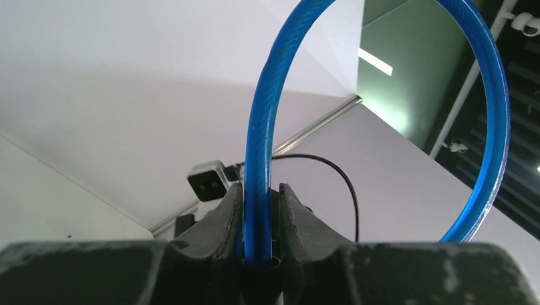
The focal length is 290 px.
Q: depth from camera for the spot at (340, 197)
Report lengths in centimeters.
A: about 95.9 cm
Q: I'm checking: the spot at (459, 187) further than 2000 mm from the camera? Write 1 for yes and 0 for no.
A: 0
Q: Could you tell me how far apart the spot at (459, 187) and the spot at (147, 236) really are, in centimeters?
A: about 99.8 cm
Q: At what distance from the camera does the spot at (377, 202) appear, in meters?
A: about 0.925 m
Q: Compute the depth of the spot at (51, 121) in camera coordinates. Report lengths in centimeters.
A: about 57.3 cm
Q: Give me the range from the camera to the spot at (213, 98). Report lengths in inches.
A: about 30.3 in
